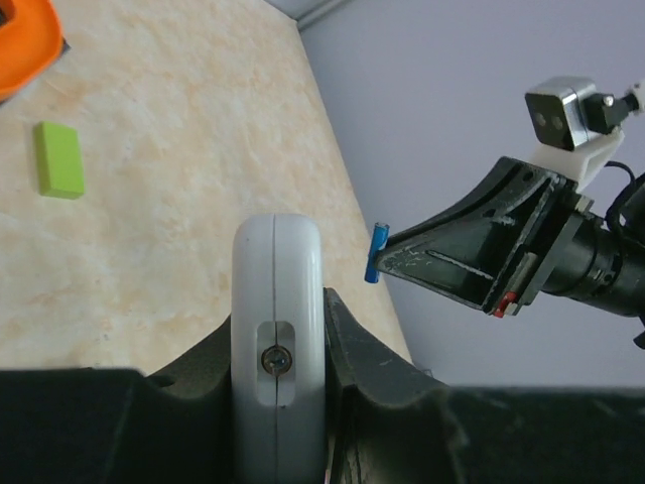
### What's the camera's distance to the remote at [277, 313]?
Approx. 3 in.

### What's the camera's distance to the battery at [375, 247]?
Approx. 12 in.

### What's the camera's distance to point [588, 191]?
Approx. 28 in.

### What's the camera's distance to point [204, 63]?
Approx. 20 in.

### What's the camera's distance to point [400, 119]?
Approx. 32 in.

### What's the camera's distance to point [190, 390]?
Approx. 3 in.

